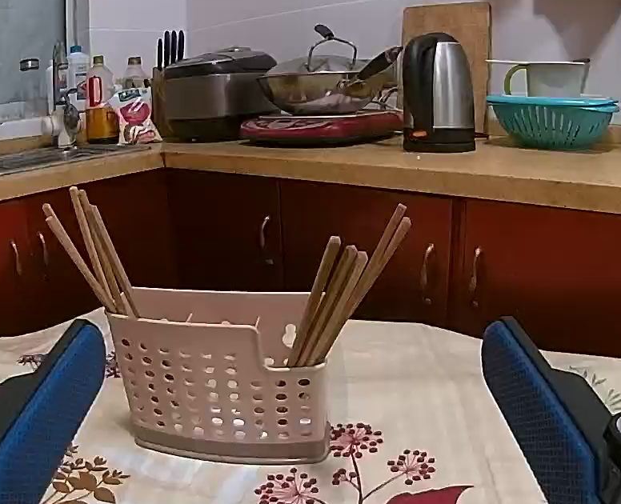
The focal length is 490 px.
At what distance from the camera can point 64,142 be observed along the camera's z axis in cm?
134.1

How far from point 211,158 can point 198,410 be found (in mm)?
728

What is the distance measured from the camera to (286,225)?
962 millimetres

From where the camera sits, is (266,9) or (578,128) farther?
(266,9)

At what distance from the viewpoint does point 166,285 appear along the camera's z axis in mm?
1214

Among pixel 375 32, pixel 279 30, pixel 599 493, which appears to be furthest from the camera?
pixel 279 30

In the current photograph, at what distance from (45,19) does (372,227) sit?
145.2 cm

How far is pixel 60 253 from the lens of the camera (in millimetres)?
953

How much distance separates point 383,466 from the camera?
16.16 inches

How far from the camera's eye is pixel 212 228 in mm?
1103

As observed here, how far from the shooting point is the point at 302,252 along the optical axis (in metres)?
0.957

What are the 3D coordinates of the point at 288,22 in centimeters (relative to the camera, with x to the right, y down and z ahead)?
(-6.9, -74.4, 148.0)

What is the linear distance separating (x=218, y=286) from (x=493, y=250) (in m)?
0.652

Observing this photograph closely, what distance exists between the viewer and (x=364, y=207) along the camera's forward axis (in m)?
0.841

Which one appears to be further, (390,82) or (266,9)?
(266,9)

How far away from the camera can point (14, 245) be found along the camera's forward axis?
860 mm

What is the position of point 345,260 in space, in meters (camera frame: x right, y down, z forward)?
(0.021, 0.005, 0.295)

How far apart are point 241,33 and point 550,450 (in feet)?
5.751

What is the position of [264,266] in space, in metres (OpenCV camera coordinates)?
(-0.096, 0.030, 1.033)

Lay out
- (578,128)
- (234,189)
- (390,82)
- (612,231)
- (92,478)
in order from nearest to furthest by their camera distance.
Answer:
(92,478)
(612,231)
(578,128)
(234,189)
(390,82)

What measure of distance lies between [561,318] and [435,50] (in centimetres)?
52.7

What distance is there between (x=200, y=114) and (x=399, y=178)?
64.9 centimetres

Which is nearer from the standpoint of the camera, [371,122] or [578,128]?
[578,128]
